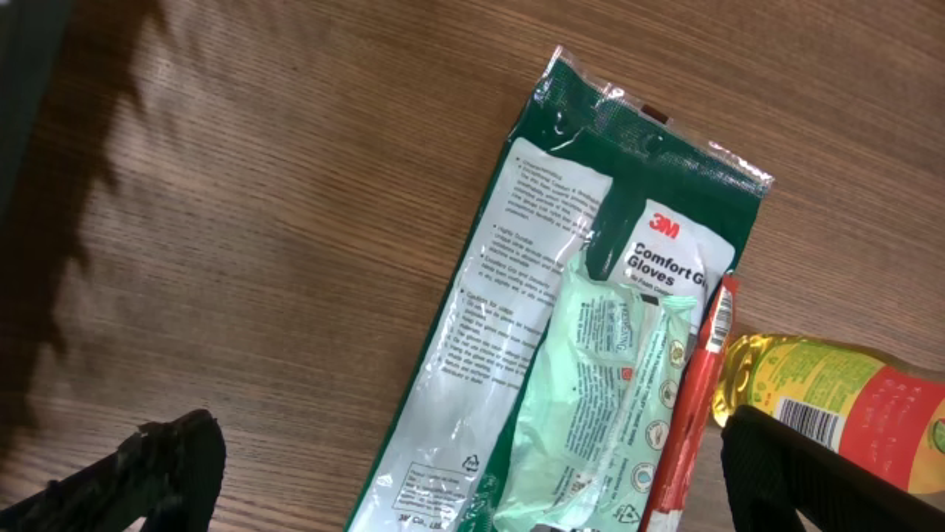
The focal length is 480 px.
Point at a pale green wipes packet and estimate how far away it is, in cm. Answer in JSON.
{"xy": [592, 426], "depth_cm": 19.8}
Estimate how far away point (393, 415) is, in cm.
22.9
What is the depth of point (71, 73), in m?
0.205
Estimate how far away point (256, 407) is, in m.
0.219
